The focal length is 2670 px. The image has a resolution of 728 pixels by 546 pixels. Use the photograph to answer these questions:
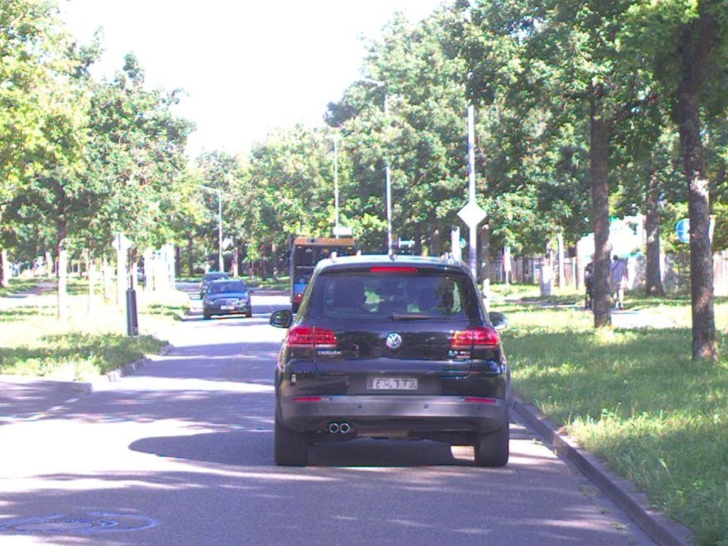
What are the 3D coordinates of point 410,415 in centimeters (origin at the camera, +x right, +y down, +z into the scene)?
(35, 105, 1974)

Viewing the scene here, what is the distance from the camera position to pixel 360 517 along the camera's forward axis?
663 inches

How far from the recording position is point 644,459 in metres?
19.1

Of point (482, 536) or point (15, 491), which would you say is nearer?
point (482, 536)

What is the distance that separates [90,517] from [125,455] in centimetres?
585

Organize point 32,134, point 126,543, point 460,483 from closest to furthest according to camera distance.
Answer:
point 126,543
point 460,483
point 32,134

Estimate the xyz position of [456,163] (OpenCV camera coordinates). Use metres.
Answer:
(2.64, -3.07, 75.69)

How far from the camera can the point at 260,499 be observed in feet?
59.4

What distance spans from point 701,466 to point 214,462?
17.2 ft

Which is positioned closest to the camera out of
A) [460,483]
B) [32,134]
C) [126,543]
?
[126,543]

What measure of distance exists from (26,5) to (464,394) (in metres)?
29.5

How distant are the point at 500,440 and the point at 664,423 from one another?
88.9 inches

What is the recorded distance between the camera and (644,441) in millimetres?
20429

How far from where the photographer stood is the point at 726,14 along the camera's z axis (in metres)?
33.2

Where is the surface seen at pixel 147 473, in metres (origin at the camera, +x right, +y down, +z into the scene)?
(-1.65, 1.51, 20.40)

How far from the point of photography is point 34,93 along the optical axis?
56488 mm

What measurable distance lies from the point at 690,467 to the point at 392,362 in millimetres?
2940

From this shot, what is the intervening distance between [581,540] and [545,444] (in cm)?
853

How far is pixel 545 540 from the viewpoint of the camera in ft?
50.5

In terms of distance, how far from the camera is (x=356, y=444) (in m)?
20.5

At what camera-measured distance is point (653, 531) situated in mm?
16000

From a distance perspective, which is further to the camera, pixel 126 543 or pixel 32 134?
pixel 32 134

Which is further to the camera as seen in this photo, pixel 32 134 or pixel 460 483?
pixel 32 134
